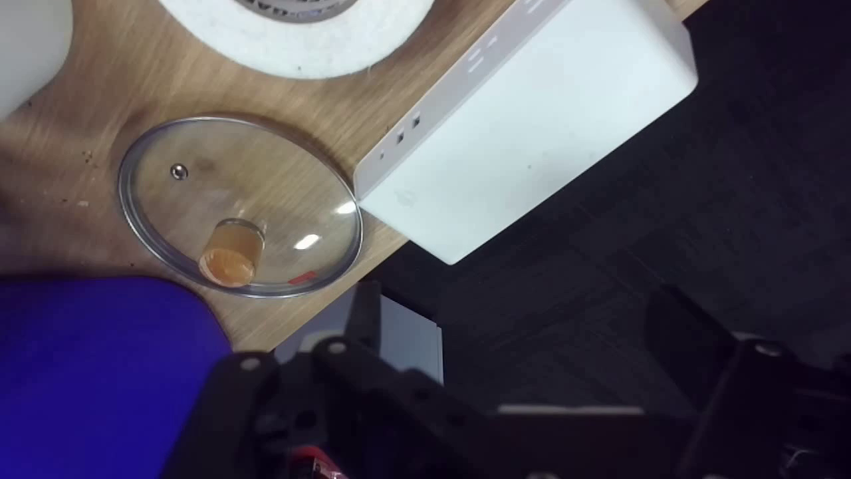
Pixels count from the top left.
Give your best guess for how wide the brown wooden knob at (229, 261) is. Roughly 1.4 in.
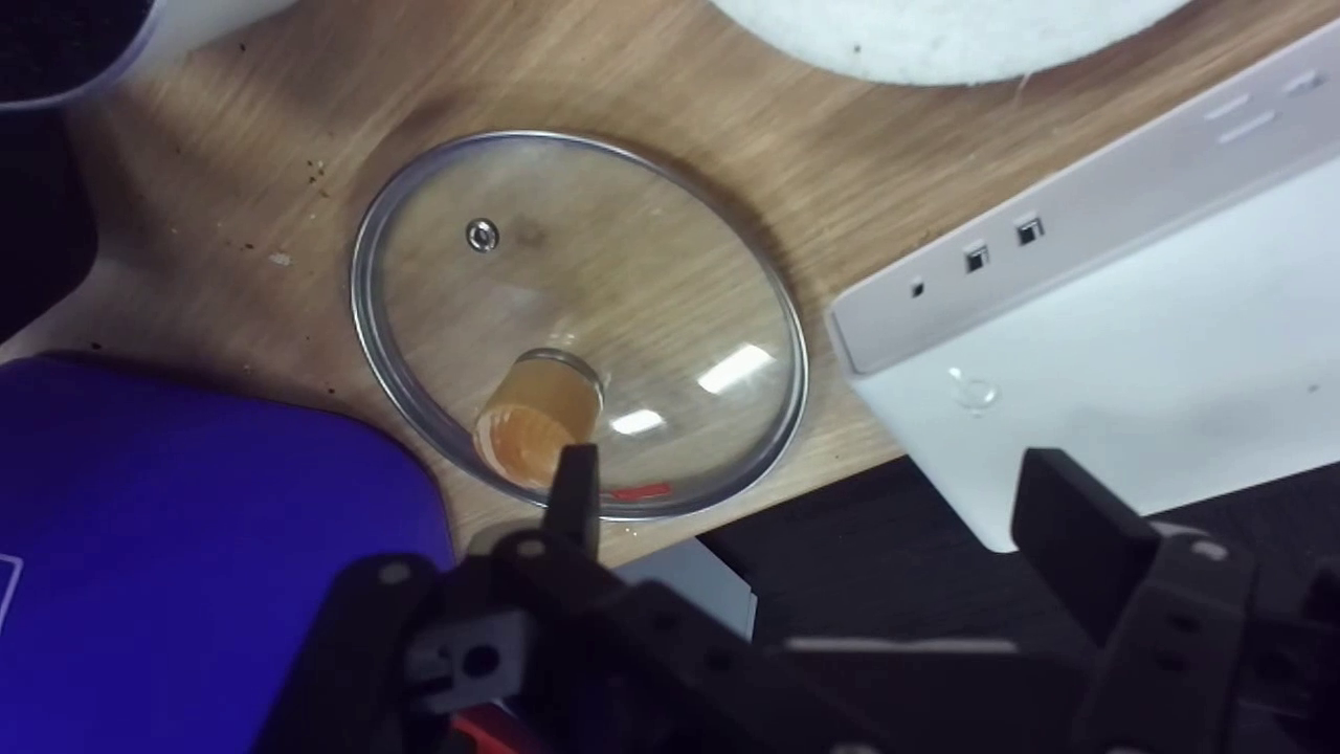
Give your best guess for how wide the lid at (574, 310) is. Roughly 4.4 in.
